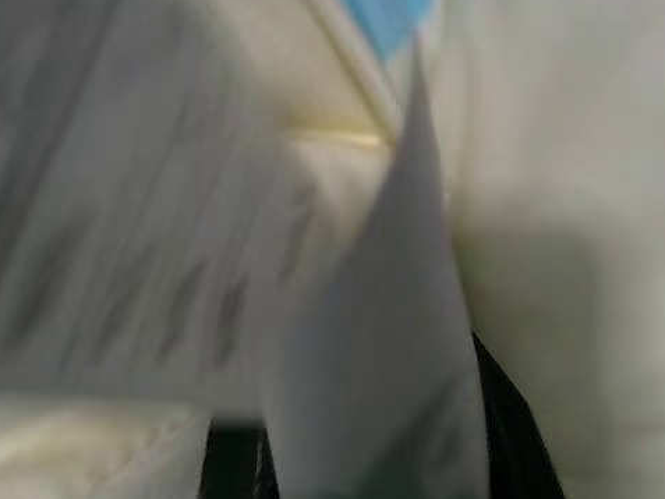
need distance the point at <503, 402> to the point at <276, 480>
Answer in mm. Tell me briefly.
The straight-line distance between the point at <503, 402> and the point at <276, 480> is 30 millimeters.
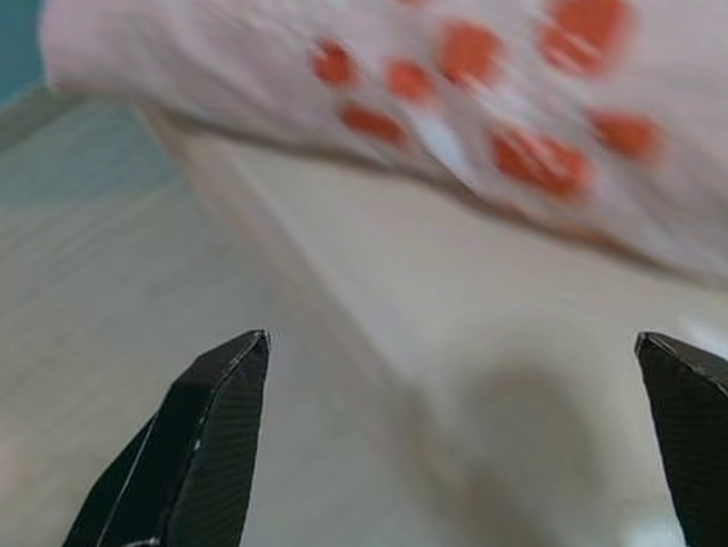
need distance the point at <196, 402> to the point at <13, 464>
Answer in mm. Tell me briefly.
The straight-line distance between the point at <196, 402> and the point at <13, 464> is 947 millimeters.
